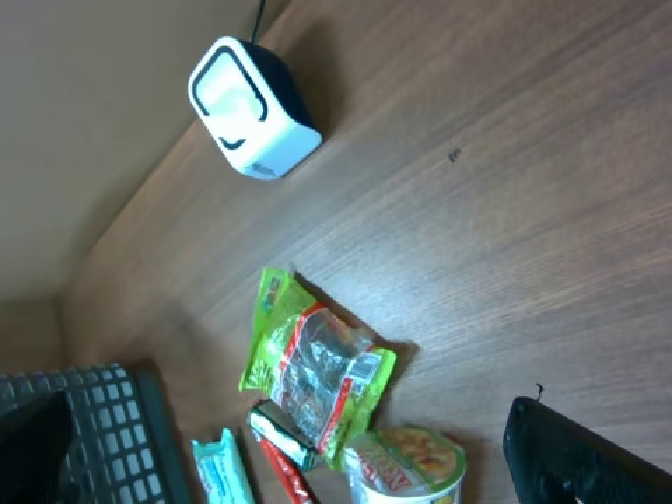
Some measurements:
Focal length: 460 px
- Depth of the point at (x=305, y=247) from the viewer?
- Roughly 483 mm
- Tell me the distance from the viewpoint to the point at (x=485, y=118).
- Roughly 363 mm
- Give me the range from the camera to the point at (x=611, y=135).
- Roughly 314 mm
- Ranking the point at (x=72, y=95) and the point at (x=31, y=62) by distance from the camera, which comes out farther?
- The point at (x=72, y=95)
- Depth comparison between the point at (x=49, y=483) and the point at (x=217, y=30): which is farther?
- The point at (x=217, y=30)
